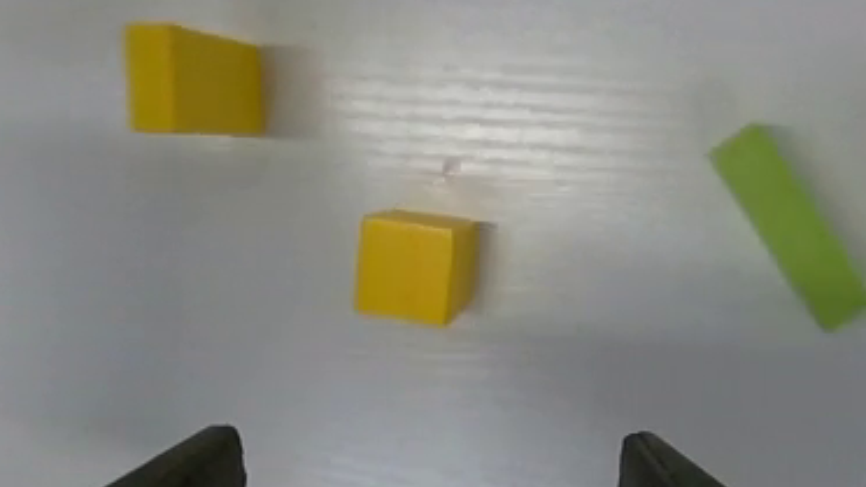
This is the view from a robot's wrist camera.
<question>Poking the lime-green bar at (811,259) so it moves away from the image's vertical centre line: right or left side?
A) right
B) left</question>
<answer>B</answer>
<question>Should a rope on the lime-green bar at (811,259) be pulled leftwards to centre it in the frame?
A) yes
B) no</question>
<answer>A</answer>
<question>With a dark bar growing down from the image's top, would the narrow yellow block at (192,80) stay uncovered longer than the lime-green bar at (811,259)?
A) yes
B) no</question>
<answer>B</answer>
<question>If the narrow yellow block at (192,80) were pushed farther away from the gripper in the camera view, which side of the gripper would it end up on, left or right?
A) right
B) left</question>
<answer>B</answer>
